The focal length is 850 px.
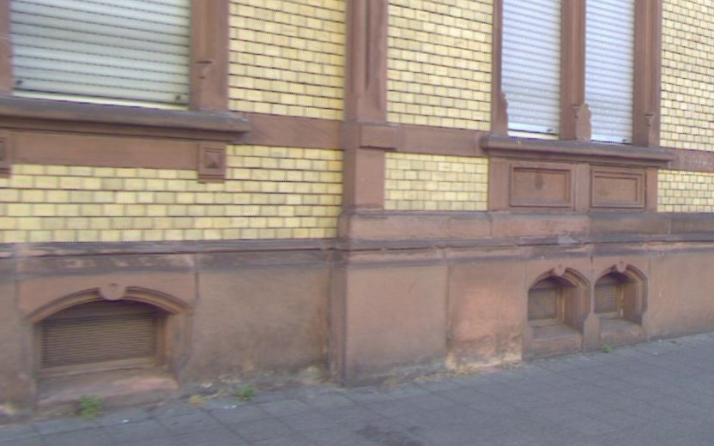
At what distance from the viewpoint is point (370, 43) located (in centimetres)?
615

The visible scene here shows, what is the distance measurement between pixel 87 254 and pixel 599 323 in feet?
13.8

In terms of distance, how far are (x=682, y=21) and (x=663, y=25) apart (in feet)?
1.02

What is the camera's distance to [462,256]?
649 cm

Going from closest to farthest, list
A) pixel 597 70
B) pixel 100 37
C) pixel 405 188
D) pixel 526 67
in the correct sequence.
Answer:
pixel 100 37 < pixel 405 188 < pixel 526 67 < pixel 597 70

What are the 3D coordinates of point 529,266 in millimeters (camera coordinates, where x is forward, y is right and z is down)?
(6819, 1405, 343)

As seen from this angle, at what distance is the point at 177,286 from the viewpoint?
5.55m

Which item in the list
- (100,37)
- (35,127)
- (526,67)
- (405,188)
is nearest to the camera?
(35,127)

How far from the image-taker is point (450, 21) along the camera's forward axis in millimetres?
6499

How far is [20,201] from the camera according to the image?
5192 mm

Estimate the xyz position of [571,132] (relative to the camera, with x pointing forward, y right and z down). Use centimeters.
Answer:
(733, 190, -77)

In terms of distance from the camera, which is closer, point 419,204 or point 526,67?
point 419,204

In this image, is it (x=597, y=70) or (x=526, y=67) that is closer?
(x=526, y=67)

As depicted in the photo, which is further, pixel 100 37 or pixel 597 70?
pixel 597 70

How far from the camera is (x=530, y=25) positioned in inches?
285

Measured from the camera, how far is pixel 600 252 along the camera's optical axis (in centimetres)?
729

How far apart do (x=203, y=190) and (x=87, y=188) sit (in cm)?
70

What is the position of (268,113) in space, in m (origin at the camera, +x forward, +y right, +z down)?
(5.92, -0.58, -0.71)

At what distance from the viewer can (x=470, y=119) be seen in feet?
21.8

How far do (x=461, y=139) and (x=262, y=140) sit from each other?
159 centimetres

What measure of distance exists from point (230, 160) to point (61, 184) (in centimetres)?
102

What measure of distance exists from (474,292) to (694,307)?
282 centimetres

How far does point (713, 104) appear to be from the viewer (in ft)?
27.3
